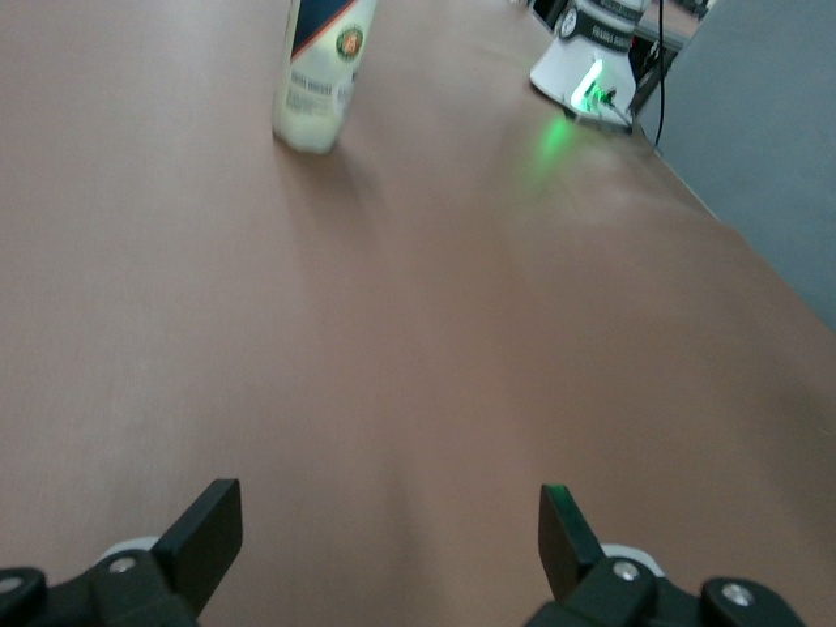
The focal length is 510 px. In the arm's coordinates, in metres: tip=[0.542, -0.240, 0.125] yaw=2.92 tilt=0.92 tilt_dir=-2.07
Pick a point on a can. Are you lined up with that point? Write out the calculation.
Can: at (323, 68)
Spot straight below the gripper: (315, 618)
Offset right in the image ≈ -0.072 m
Offset up in the image ≈ 0.419 m
Image right, in the arm's axes = (cos(yaw), sin(yaw)) = (cos(2.92), sin(2.92)) = (-0.976, 0.220)
Image up, in the arm's axes = (-sin(yaw), cos(yaw)) = (-0.220, -0.976)
Move = offset right * image right + offset up * image up = -0.072 * (-0.976, 0.220) + 0.419 * (-0.220, -0.976) = (-0.022, -0.425) m
Goal = tip + move = (0.542, -0.240) + (-0.022, -0.425) = (0.520, -0.665) m
Distance to move = sqrt((-0.022)^2 + (-0.425)^2) = 0.426 m
Lined up (within 0.02 m)? 0.426 >= 0.02, so no
